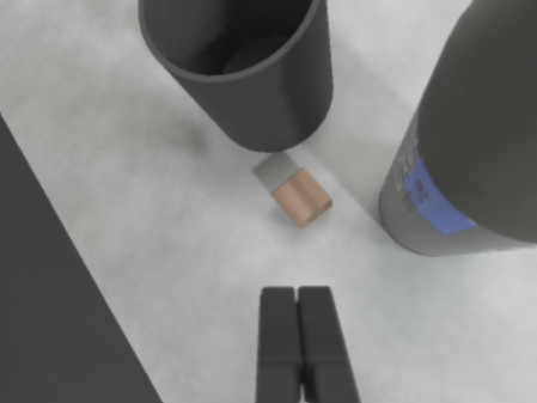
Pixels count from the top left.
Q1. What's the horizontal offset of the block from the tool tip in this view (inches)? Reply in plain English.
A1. For the block: 0.5 inches right.

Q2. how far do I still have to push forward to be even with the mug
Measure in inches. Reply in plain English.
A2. The mug is 7.4 inches ahead.

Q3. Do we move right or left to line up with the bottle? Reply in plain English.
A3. Right, I think.

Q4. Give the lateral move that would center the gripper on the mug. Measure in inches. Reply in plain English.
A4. 1.2 inches left.

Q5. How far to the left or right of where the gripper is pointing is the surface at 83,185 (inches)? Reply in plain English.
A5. Probably 6.2 inches left.

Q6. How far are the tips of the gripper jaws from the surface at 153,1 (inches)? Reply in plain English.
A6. My estimate: 6.4 inches.

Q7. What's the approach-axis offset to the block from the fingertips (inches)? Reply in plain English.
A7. 4.0 inches along the approach axis.

